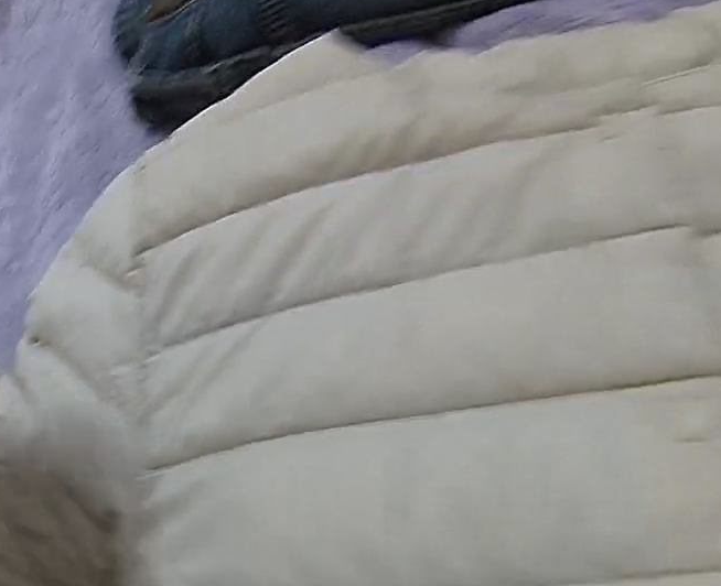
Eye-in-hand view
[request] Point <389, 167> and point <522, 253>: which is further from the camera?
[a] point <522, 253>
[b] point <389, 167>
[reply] b
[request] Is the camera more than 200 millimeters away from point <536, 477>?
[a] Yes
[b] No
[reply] b
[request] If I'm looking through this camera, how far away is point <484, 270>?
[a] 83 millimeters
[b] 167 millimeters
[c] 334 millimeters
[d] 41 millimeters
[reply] b
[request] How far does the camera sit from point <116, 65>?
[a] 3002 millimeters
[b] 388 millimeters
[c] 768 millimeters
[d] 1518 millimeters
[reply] b
